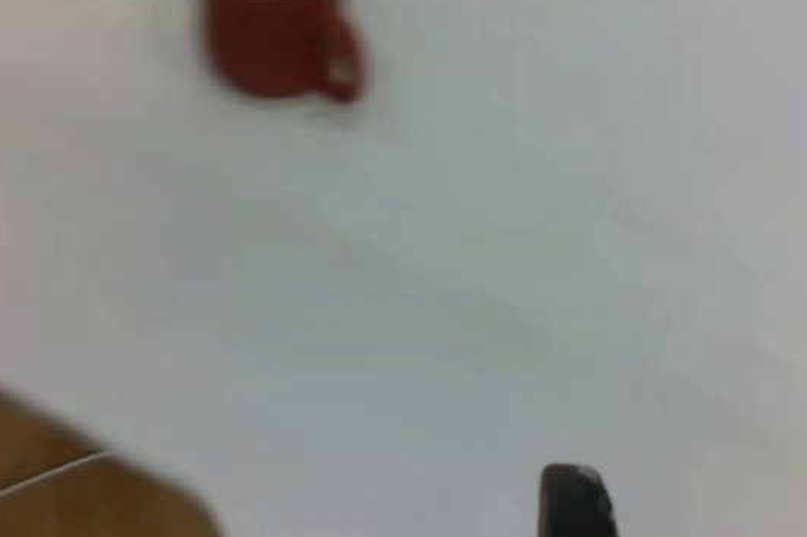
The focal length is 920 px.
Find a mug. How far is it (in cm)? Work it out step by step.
Pixel: (279, 36)
Edge pixels: (204, 8), (340, 8)
Apparent size = 340 − 204 = 136 px
Physical size ≈ 8.0 cm
Distance from the camera = focal length × physical size / apparent size = 920 × 8.0 / 136 = 54.1 cm
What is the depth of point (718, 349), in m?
0.53
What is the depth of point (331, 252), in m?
0.54
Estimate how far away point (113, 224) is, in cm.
54.0
